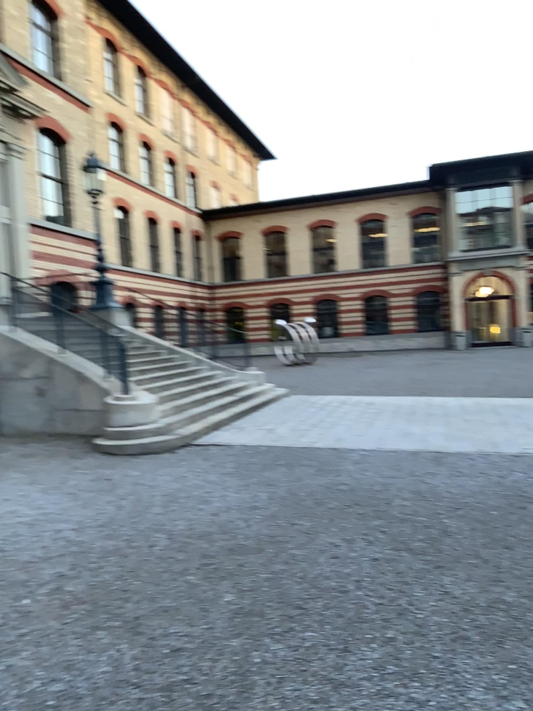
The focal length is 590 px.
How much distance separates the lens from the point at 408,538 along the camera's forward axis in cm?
441

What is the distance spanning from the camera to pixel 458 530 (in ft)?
14.9

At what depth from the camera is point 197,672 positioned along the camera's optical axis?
2785 millimetres

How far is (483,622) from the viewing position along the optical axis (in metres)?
3.15

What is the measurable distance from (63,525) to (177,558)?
1315 millimetres

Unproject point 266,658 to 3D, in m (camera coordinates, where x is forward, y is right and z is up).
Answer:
(2.88, 0.01, -1.51)

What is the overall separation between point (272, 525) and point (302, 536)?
1.16 ft

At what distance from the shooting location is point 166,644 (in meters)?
3.03

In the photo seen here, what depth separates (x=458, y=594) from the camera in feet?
11.4

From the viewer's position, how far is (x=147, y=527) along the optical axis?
4828 millimetres

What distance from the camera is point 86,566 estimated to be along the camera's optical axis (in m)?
4.07

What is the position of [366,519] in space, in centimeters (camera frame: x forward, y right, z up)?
(488, 83, -141)

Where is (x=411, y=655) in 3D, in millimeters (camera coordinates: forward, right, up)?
(2834, 696, -1471)

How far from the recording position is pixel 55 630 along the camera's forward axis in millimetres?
3182
